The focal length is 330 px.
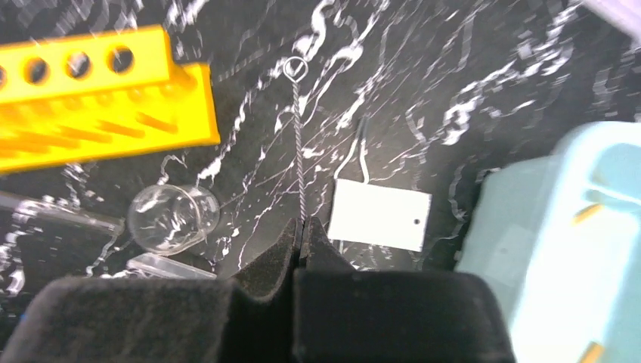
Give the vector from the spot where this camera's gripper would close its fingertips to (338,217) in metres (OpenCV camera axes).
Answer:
(0.025, 0.014, 0.172)

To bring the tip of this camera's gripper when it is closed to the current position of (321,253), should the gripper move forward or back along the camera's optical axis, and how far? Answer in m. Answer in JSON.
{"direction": "back", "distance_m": 0.054}

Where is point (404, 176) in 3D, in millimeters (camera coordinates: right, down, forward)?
(84, -8, 334)

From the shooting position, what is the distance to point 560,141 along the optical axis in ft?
1.096

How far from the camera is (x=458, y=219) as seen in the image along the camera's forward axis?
1.098 feet

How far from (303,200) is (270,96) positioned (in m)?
0.111

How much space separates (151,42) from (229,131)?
111 millimetres

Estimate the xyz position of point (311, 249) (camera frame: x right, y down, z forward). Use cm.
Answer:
(-0.3, 1.9, 9.8)

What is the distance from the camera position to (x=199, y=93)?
0.317 meters

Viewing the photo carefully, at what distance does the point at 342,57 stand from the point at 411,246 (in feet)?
0.670

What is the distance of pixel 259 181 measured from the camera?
0.333m

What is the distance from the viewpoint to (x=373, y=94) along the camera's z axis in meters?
0.333

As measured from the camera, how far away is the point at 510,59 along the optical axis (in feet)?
1.093

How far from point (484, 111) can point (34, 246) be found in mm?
483

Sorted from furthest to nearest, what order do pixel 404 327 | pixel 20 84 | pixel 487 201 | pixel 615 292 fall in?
pixel 615 292
pixel 487 201
pixel 20 84
pixel 404 327

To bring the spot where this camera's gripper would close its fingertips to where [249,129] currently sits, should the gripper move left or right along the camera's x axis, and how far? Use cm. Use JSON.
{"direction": "left", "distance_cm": 6.5}

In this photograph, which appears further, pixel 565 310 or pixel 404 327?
pixel 565 310

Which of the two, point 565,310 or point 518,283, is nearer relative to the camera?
point 518,283

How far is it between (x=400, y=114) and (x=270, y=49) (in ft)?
0.482

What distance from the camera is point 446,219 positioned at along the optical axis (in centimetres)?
33.5

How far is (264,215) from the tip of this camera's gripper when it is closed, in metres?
0.192

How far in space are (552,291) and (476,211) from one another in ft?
0.377

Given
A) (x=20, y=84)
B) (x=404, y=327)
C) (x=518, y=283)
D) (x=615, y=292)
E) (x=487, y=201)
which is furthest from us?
(x=615, y=292)

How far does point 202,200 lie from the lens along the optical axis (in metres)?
0.291

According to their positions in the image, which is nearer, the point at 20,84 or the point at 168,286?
the point at 168,286

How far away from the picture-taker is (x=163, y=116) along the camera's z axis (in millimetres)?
318

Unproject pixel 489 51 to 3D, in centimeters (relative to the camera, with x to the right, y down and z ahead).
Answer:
(17.2, -13.7, 33.3)
